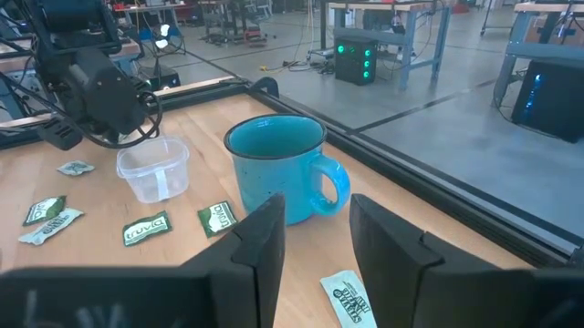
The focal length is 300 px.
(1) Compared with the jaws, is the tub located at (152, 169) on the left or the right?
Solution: Left.
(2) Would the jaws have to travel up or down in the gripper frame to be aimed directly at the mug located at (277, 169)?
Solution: Down.
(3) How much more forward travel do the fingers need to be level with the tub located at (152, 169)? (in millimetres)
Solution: 237 millimetres.
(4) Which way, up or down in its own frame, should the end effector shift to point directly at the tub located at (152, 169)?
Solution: Down.
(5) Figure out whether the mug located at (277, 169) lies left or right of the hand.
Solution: Left.
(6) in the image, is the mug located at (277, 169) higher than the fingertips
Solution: Yes.
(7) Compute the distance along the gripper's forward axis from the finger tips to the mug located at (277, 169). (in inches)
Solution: 7.0 inches.
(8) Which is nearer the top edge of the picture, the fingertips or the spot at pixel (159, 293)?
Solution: The fingertips.
